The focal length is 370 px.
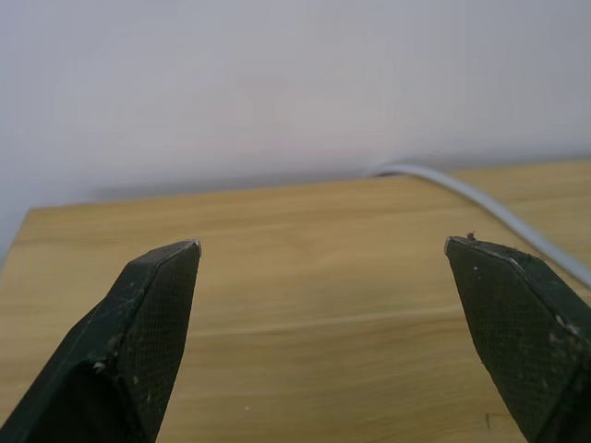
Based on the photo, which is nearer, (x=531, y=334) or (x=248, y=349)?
(x=531, y=334)

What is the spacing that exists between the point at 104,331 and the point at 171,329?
0.054 feet

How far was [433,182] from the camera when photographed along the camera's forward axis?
270 mm

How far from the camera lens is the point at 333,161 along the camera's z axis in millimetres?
280

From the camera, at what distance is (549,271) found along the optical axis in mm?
71

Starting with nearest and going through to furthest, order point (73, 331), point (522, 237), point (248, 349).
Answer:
1. point (73, 331)
2. point (248, 349)
3. point (522, 237)

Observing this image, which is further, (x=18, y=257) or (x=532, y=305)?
(x=18, y=257)

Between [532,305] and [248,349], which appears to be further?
[248,349]

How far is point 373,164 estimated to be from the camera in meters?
0.283

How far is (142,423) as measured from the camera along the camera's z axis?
0.206ft

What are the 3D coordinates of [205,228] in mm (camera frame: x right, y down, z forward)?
(-62, 5, 256)

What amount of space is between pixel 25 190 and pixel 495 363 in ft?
1.081

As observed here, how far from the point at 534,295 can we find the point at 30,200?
340 mm

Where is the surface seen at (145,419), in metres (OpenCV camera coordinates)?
(-0.026, 0.035, 0.064)

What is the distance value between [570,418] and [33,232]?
31.9 centimetres

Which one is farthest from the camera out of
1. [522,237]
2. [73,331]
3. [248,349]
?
[522,237]

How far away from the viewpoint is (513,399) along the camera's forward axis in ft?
0.229

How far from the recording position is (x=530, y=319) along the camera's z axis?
67 mm

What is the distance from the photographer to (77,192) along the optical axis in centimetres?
28.7

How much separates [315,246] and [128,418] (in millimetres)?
179

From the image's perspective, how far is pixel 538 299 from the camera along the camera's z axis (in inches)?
2.56

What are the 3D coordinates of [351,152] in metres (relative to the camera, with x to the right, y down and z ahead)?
(0.043, -0.051, 0.274)

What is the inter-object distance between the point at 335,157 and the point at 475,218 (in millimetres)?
106
